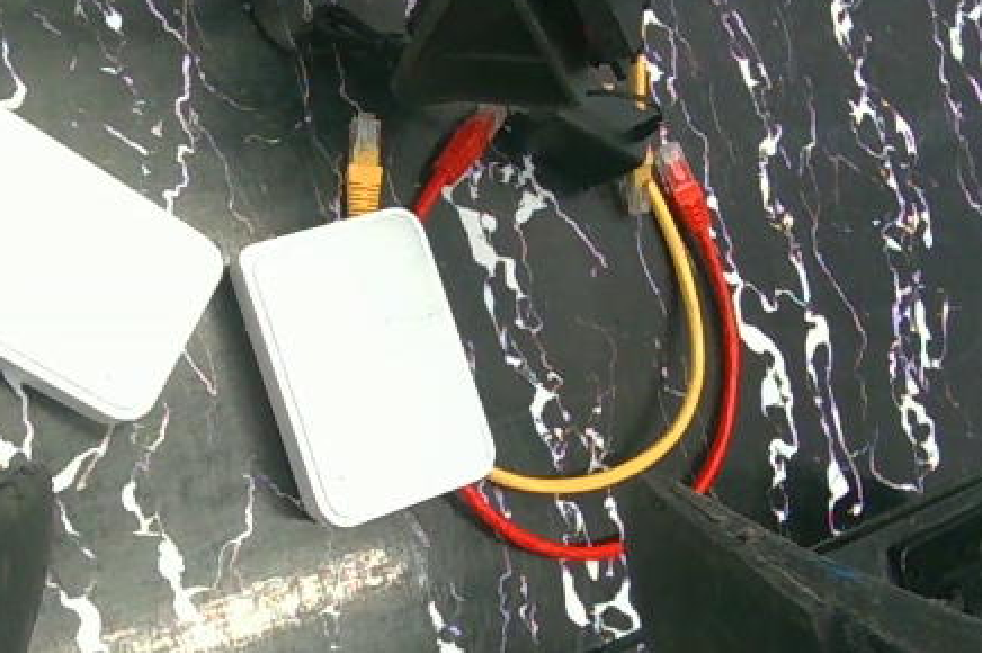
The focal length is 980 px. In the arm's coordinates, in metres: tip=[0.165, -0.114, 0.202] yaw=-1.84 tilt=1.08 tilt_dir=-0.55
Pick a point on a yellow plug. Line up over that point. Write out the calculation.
Yellow plug: pixel (363, 136)
Where the gripper would land: (69, 499)
Offset right in the picture ≈ 0.106 m
Offset up in the picture ≈ 0.141 m
Picture right, in the arm's axes = (cos(yaw), sin(yaw)) = (cos(-1.84), sin(-1.84)) = (-0.266, -0.964)
Picture up, in the arm's axes = (-sin(yaw), cos(yaw)) = (0.964, -0.266)
Move = offset right × picture right + offset up × picture up = 0.106 × (-0.266, -0.964) + 0.141 × (0.964, -0.266) = (0.108, -0.140) m
Target = tip + move = (0.165, -0.114) + (0.108, -0.140) = (0.273, -0.254) m
Length of the move = √(0.108² + (-0.140)²) = 0.177 m
Already lined up (within 0.02 m)? 0.177 ≥ 0.02, so no
